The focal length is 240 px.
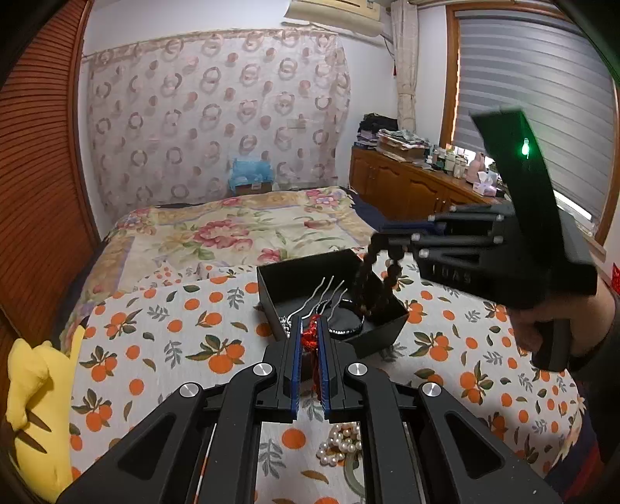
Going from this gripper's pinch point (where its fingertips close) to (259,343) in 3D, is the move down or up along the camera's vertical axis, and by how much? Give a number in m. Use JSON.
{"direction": "down", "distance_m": 0.055}

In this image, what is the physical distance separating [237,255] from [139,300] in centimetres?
61.5

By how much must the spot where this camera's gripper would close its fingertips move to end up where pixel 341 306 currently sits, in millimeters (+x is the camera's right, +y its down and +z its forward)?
(41, 21, 176)

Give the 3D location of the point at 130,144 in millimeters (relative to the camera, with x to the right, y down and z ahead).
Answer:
(-1446, -965, 1336)

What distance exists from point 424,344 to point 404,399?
0.758 feet

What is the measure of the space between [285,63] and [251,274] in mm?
2017

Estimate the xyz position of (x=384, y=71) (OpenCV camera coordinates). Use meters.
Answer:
(0.747, -1.910, 1.706)

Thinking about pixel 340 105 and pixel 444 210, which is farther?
pixel 340 105

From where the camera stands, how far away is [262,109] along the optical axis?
165.9 centimetres

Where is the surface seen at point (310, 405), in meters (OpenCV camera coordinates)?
(0.000, 0.136, 0.201)

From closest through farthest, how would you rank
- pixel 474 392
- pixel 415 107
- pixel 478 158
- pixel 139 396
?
pixel 139 396 < pixel 474 392 < pixel 478 158 < pixel 415 107

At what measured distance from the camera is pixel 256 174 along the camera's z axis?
187.7 centimetres

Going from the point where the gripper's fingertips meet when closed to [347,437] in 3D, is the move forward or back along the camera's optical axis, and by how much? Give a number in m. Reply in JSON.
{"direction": "forward", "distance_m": 0.034}

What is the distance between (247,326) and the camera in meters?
0.27

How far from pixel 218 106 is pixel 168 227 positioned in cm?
115.9

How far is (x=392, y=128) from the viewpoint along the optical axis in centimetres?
183.6

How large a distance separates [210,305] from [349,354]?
0.25m

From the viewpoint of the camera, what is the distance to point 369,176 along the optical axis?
2.01 m

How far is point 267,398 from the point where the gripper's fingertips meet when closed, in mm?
63

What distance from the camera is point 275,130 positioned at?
1.80 m

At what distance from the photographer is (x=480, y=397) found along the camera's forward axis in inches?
7.67

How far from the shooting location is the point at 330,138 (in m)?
1.96

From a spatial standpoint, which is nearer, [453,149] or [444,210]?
[444,210]

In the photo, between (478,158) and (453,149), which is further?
(453,149)

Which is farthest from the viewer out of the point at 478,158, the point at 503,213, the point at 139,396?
the point at 478,158

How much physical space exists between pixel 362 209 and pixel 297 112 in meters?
1.15

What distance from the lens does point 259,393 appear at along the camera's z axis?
72 millimetres
